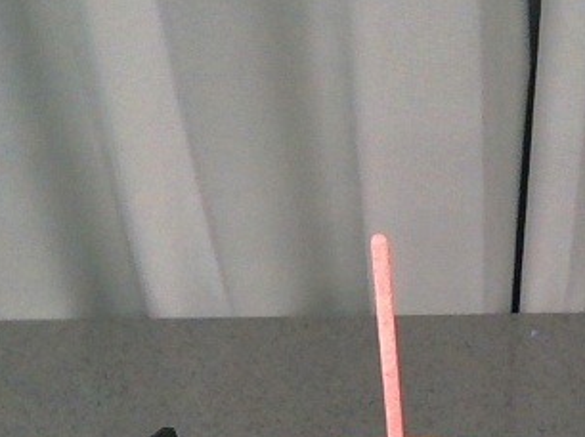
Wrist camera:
1. From where this photo was taken, how far away is the spot at [293, 170]?
A: 62.2 centimetres B: 100.9 centimetres
A: 62.2 centimetres
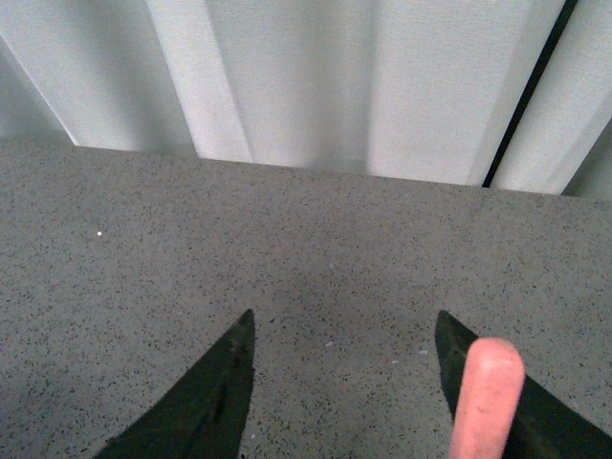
2. From where this photo was taken, how far away is the spot at [593, 386]?
A: 24.6 centimetres B: 11.1 centimetres C: 16.5 centimetres
A: 24.6 centimetres
